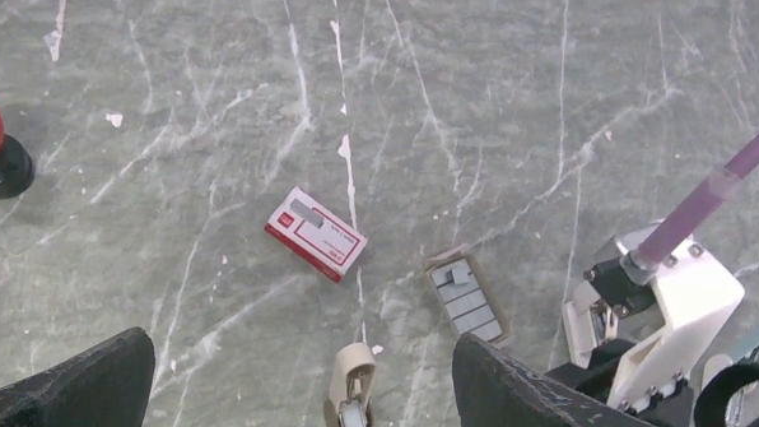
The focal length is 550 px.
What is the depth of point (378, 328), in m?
0.412
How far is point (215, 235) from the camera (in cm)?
40.4
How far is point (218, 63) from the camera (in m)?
0.445
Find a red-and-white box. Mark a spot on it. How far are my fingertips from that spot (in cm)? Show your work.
Where the fingertips would meet: pixel (300, 342), depth ~ 14.9 cm
Red-and-white box: pixel (303, 226), depth ~ 40.4 cm
Forward = object depth - fingertip depth = 40.4 - 14.9 = 25.5 cm
Right of the fingertips ~ -0.8 cm
Down from the fingertips ~ -5.5 cm
Straight-line distance = sqrt(forward**2 + right**2 + down**2) = sqrt(25.5**2 + (-0.8)**2 + (-5.5)**2) = 26.1 cm
